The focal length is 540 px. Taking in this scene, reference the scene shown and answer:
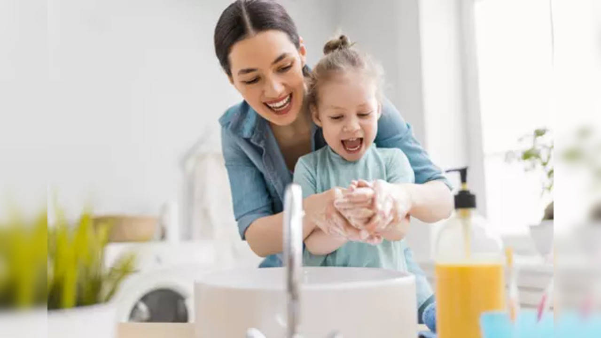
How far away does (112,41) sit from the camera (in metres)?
1.54

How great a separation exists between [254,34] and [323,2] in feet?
1.10

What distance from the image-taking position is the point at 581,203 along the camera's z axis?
23 cm

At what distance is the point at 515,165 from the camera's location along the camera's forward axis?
1.33m

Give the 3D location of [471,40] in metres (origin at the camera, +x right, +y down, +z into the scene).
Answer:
(0.38, -0.28, 1.19)

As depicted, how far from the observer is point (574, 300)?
0.23 metres

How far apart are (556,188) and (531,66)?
1.23 m

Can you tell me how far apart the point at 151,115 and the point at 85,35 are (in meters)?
0.29

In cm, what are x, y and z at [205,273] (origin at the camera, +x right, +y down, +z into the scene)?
(-8, 9, 47)

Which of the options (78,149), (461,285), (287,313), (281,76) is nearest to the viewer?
(287,313)

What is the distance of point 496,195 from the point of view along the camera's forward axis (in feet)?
4.22

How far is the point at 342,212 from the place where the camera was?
0.53 m

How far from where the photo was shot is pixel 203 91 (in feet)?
5.01

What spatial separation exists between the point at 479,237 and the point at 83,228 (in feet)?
0.99

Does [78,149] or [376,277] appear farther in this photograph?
[78,149]

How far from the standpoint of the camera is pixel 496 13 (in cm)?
134

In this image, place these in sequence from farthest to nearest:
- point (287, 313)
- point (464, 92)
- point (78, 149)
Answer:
point (78, 149)
point (464, 92)
point (287, 313)

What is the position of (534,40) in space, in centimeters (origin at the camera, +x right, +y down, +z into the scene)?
(58, -32, 135)

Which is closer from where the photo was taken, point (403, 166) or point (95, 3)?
point (403, 166)

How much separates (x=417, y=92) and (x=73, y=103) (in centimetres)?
97

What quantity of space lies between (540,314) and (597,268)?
15 centimetres

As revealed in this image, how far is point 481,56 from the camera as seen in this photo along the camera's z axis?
47.9 inches

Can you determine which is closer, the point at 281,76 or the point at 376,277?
the point at 376,277
